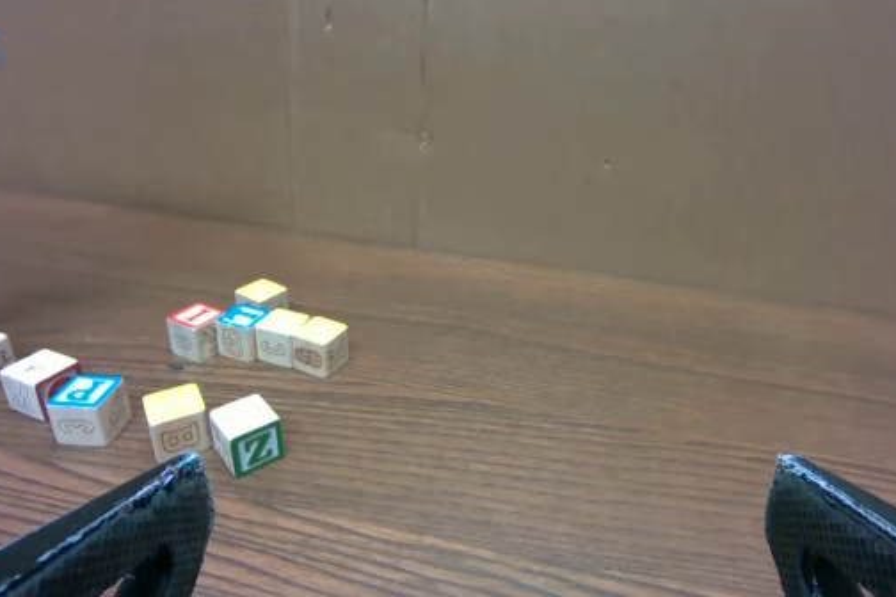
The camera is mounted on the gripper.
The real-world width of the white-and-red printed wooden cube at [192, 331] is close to 3 cm.
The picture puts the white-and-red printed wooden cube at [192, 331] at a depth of 42 cm.
